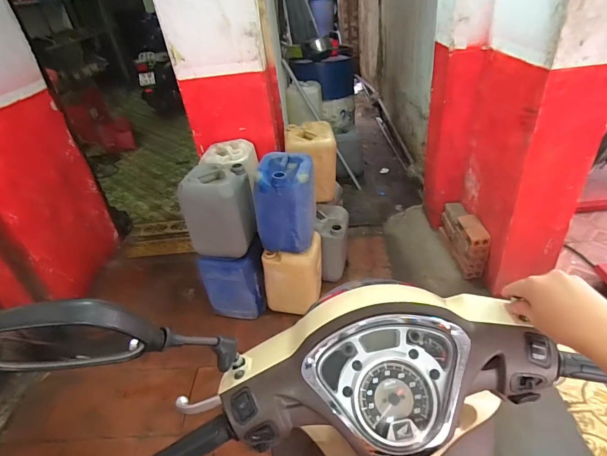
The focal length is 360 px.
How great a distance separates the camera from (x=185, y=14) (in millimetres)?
1666

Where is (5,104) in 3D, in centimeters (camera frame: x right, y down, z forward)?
(-141.6, -58.4, 173.0)

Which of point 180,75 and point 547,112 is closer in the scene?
point 547,112

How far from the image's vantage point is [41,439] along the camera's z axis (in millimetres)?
1441

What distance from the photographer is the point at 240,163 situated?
69.07 inches

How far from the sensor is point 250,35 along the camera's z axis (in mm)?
1683

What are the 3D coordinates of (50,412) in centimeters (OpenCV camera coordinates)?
(-101.5, 73.9, 146.2)

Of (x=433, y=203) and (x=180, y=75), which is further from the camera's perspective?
(x=433, y=203)

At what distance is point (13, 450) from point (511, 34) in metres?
2.537

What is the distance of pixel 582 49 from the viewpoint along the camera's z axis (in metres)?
1.218

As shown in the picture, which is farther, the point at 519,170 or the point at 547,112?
the point at 519,170

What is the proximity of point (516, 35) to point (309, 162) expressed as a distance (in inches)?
37.81

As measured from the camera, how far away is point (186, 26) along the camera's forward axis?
168.9 centimetres

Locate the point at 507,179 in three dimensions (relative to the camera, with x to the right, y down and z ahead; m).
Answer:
(0.884, -0.212, 1.582)

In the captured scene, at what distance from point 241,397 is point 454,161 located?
6.251 ft

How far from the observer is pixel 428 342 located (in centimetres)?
46.1

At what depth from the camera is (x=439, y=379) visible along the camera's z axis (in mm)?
441

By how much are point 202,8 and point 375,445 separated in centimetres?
183.6

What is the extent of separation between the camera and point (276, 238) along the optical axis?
1608 millimetres

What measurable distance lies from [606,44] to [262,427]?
1.562 m

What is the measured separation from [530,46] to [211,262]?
156.0 centimetres

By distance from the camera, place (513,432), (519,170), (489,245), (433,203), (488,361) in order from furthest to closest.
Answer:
(433,203), (489,245), (519,170), (513,432), (488,361)

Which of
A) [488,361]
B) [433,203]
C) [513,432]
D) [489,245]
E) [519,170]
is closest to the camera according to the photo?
[488,361]
